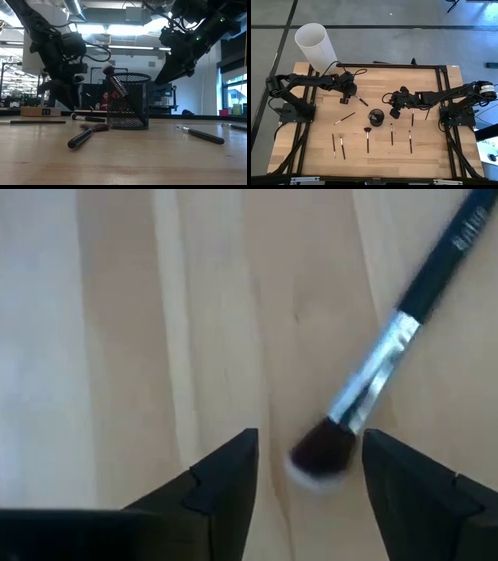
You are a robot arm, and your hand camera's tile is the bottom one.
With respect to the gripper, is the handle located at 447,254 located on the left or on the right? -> From what I can see, right.
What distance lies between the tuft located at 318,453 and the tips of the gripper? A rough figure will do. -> Around 0.03 m, I'd say.
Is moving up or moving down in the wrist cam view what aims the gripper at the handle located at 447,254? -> Go up.
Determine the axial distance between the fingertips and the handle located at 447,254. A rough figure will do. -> 0.04 m in the pointing direction.
